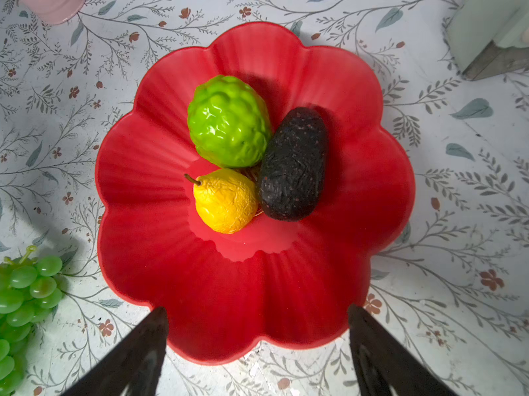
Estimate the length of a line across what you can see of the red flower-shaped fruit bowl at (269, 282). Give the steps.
Real size ≈ 23.5 cm
Opposite edges: (116, 124), (369, 259)
Size in the image = √((369 − 116)² + (259 − 124)²) = 287 px
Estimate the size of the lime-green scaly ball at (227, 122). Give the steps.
Real size ≈ 6.3 cm
Opposite edges: (189, 130), (267, 114)
Size in the image = √((267 − 189)² + (130 − 114)²) = 80 px
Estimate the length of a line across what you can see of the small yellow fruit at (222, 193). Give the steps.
Real size ≈ 5.0 cm
Opposite edges: (218, 170), (229, 233)
Size in the image = √((229 − 218)² + (233 − 170)²) = 64 px
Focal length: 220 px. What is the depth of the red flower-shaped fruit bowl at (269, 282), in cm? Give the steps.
Depth = focal length × real size / size in the image = 220 × 23.5 / 287 = 18.0 cm
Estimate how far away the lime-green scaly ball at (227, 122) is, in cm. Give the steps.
Depth = focal length × real size / size in the image = 220 × 6.3 / 80 = 17.3 cm
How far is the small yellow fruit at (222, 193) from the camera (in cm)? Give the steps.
Depth = focal length × real size / size in the image = 220 × 5.0 / 64 = 17.2 cm
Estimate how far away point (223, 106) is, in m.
0.16
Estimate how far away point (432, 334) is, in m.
0.17
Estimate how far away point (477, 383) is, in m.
0.16
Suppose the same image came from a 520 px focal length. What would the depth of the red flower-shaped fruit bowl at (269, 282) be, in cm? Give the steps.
Depth = focal length × real size / size in the image = 520 × 23.5 / 287 = 42.6 cm
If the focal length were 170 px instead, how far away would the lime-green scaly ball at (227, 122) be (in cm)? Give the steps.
Depth = focal length × real size / size in the image = 170 × 6.3 / 80 = 13.4 cm
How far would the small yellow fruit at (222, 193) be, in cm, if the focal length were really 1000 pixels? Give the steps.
Depth = focal length × real size / size in the image = 1000 × 5.0 / 64 = 78.1 cm
